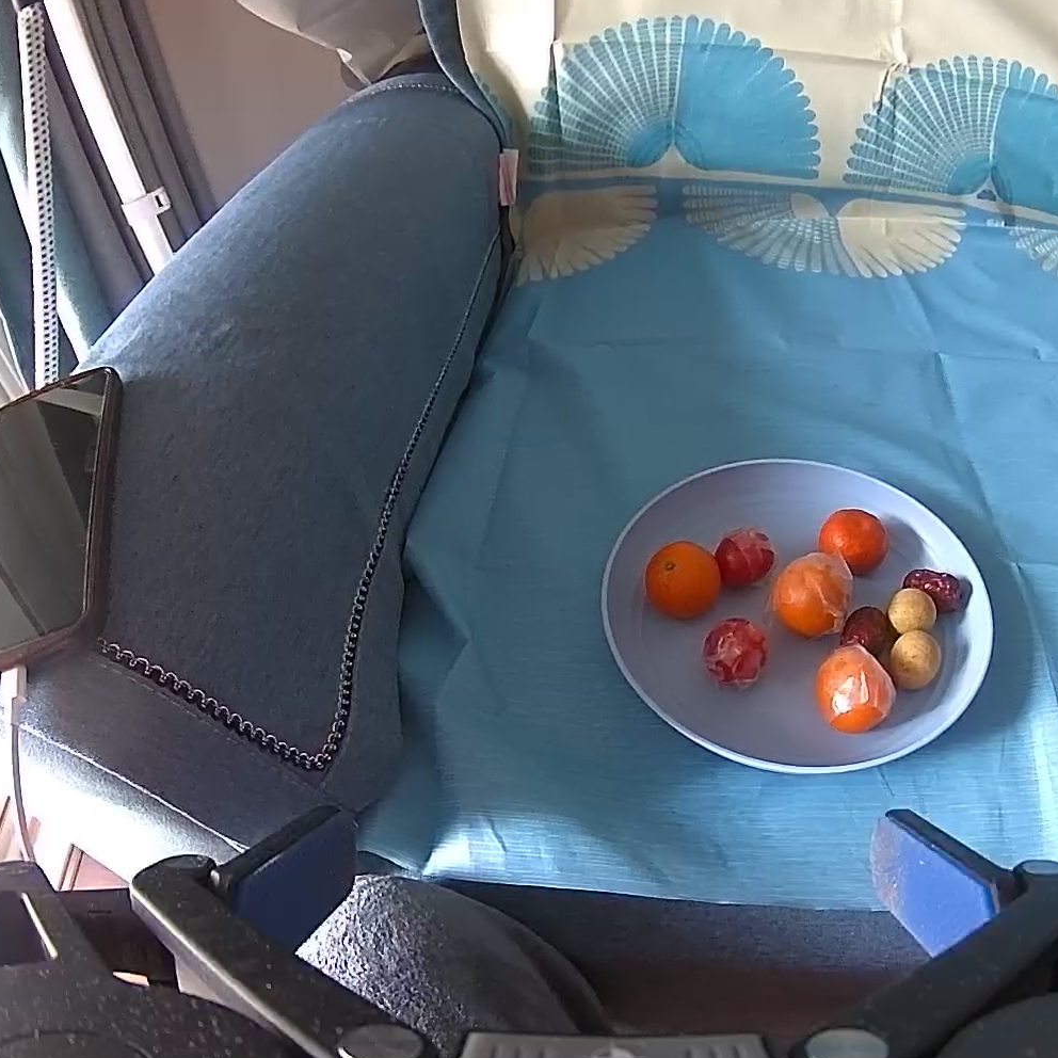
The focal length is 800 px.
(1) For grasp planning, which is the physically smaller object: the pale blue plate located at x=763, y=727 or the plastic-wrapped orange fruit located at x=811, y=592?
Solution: the plastic-wrapped orange fruit
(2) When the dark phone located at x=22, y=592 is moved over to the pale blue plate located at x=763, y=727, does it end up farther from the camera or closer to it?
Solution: farther
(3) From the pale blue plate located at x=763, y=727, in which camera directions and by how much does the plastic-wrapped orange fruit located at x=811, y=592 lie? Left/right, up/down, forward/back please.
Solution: right: 2.5 cm, then up: 6.2 cm, then forward: 1.4 cm
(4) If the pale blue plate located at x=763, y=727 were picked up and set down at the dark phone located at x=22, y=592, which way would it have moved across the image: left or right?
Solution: left
